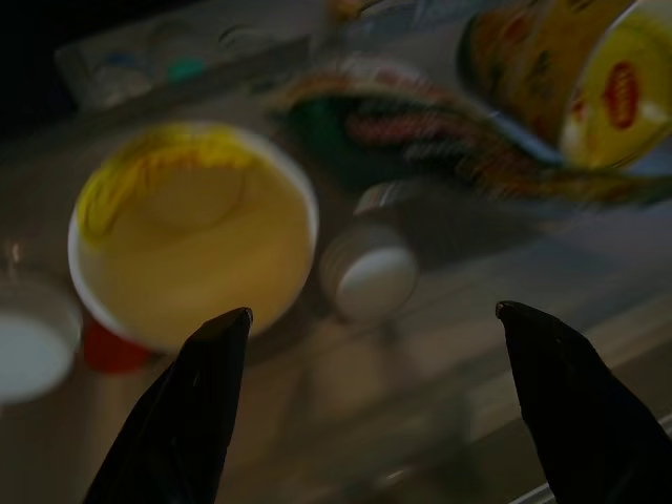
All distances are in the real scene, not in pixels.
As the crow flies, the spot at pixel (156, 477) to the spot at pixel (239, 371) is 1.5 inches.
The distance between the camera and the spot at pixel (156, 477) comes out to 2.5 inches.
In this image, the depth of the spot at pixel (611, 381) is roughly 2.8 inches.
A string stretched from the spot at pixel (611, 381) to the spot at pixel (177, 456) would measure 2.9 inches.
The spot at pixel (238, 353) has a depth from the camera of 3.8 inches.
The segment joining the spot at pixel (229, 347) and the spot at pixel (238, 353) has a length of 0.4 inches.
Judging by eye, the spot at pixel (177, 456) is 2.7 inches from the camera.
The spot at pixel (229, 347) has a depth from the camera of 3.4 inches.
